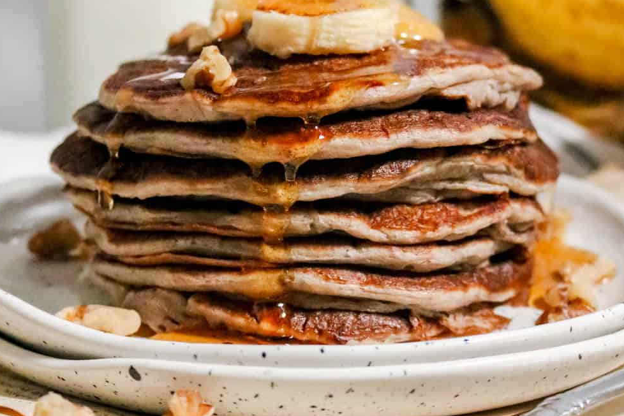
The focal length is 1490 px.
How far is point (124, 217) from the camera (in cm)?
34.5
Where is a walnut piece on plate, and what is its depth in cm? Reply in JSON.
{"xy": [103, 318], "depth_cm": 33.1}
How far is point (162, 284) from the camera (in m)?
0.341
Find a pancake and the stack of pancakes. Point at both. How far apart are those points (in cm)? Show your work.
Pancake: at (312, 175), depth: about 33.0 cm
Stack of pancakes: at (316, 193), depth: about 32.7 cm
Difference across the image: about 0.4 cm
Depth difference = 33.0 - 32.7 = 0.3 cm
Straight-line distance = sqrt(difference across the image^2 + depth difference^2) = sqrt(0.4^2 + 0.3^2) = 0.5 cm
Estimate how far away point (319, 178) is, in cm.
32.9
